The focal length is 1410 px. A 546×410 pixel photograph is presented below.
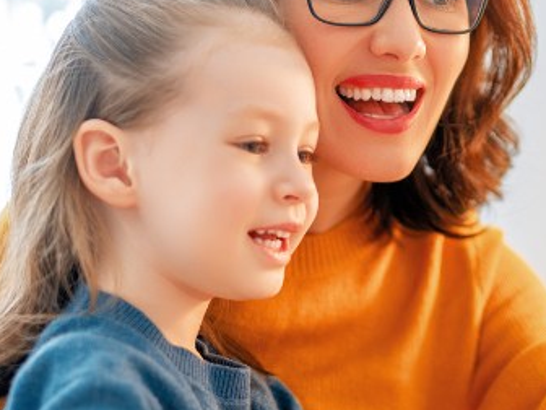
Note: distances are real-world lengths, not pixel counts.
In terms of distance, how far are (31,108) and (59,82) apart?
0.04 m

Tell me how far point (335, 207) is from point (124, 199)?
43cm

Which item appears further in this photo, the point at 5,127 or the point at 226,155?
the point at 5,127

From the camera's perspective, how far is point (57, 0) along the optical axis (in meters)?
2.27

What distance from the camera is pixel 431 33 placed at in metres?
1.14

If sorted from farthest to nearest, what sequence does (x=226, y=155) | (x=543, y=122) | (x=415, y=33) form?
(x=543, y=122)
(x=415, y=33)
(x=226, y=155)

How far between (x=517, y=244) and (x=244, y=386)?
118 cm

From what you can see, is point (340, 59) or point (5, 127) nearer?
point (340, 59)

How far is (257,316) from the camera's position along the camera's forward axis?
118 centimetres

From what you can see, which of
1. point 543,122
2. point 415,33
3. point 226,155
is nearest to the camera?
point 226,155

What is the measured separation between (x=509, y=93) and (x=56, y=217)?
59 cm

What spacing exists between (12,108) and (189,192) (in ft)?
5.10

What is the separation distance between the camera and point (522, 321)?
1.27m

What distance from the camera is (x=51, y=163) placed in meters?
0.88

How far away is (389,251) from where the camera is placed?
4.22ft

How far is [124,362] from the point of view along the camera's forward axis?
30.7 inches

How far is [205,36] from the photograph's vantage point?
87 cm

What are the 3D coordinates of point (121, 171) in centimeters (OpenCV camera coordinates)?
(-9, -2, 86)

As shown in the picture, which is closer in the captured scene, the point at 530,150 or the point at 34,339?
the point at 34,339

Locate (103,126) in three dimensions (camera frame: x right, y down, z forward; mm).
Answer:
(-101, -47, 850)

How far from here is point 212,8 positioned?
900 mm

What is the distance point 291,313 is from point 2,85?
1.25 m

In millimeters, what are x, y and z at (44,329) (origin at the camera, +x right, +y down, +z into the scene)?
(-137, 75, 861)
